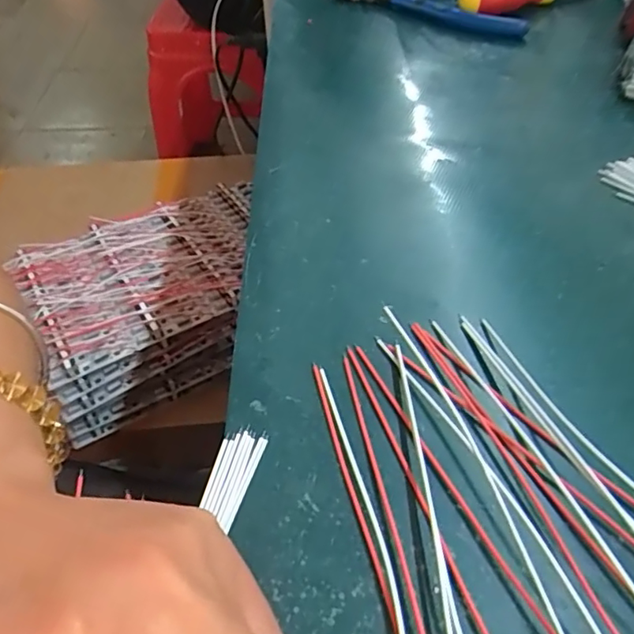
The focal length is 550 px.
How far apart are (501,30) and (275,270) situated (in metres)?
0.232

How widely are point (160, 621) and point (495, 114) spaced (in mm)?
277

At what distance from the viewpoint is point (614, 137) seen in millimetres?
275

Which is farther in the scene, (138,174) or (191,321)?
(138,174)

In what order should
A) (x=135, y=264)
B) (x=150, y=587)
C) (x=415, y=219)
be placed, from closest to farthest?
(x=150, y=587) → (x=415, y=219) → (x=135, y=264)

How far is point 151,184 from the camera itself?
0.814 meters

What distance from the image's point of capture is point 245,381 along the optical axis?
0.189m

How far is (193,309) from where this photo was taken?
50.4cm

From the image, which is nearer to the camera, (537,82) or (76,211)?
(537,82)

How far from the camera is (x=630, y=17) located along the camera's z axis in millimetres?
318

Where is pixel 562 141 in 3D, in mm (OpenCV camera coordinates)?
(122, -87, 270)

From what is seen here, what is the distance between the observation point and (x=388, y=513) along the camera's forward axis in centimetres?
15.8

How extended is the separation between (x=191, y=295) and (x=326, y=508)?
0.383m

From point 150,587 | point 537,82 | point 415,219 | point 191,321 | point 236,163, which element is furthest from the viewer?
point 236,163

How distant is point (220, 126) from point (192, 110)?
0.366ft

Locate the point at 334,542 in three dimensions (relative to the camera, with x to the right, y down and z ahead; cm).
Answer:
(0.5, 6.4, 15.5)

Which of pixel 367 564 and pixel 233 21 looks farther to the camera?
pixel 233 21

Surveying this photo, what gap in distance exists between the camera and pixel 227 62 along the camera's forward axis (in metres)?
0.975

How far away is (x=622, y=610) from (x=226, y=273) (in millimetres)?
440

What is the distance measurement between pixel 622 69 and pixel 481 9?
9.5 centimetres

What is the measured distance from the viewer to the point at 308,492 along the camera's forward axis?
0.538ft

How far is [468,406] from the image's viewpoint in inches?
7.09

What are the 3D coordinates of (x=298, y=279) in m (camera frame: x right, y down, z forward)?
(-0.007, -0.015, 0.223)
